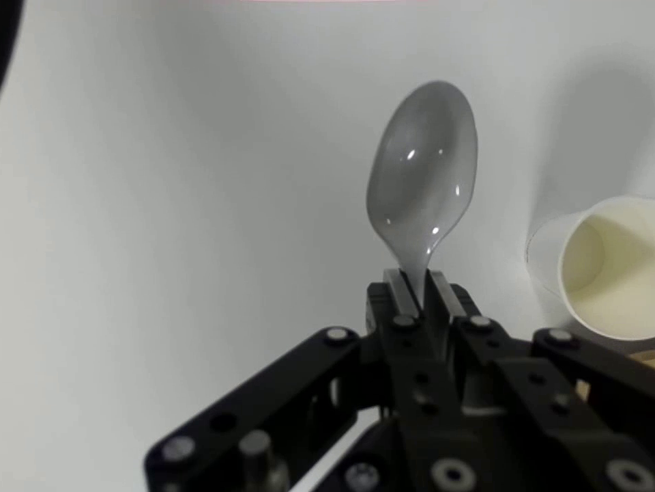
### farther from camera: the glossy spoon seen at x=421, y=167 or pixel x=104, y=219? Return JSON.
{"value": "pixel x=104, y=219"}

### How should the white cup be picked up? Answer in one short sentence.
Grip it gently by its sides so it doesn't get crushed or tipped over.

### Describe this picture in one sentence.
A black robotic gripper holds a shiny grey spoon above a plain pale surface, with a white cup off to the right.

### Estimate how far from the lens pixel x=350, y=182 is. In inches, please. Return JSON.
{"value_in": 13.6}

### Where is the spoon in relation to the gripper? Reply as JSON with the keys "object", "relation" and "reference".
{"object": "spoon", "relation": "held in", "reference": "gripper"}

